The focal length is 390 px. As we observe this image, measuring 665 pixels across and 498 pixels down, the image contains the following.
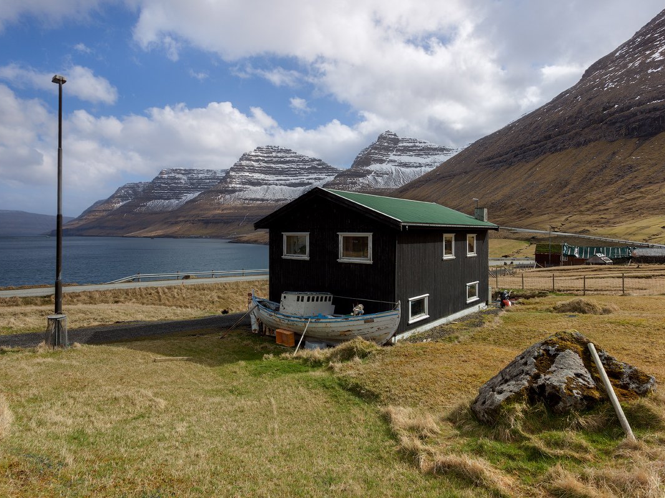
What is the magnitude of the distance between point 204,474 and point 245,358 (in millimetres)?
9008

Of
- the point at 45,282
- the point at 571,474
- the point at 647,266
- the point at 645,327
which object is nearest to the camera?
the point at 571,474

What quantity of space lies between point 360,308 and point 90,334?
1449cm

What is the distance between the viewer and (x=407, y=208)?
21.5 m

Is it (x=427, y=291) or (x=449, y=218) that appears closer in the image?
(x=427, y=291)

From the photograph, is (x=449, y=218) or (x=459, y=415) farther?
(x=449, y=218)

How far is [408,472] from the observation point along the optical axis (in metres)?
6.55

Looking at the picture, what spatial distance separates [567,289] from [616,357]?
22440mm

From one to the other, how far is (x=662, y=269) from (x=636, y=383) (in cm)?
4884

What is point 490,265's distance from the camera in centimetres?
6173

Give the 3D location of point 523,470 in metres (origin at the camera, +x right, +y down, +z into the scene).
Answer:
(3.06, 3.55, 6.24)

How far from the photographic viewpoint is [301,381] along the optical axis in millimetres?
11954

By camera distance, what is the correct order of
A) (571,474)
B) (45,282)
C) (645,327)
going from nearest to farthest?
1. (571,474)
2. (645,327)
3. (45,282)

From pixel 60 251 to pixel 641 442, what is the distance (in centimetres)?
2018

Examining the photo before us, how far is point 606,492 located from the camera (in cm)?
523

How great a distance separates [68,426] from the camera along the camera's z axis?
8.36 meters

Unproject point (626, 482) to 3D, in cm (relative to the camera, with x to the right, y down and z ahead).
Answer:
(400, 318, 529)

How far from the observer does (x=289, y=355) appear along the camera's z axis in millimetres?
15361

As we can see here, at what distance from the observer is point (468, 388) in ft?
33.8

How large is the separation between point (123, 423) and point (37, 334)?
15616mm

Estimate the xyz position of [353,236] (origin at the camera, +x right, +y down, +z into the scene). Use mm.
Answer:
(995, -583, 18241)

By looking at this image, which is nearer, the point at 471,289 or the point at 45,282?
the point at 471,289

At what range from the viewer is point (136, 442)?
7.79m
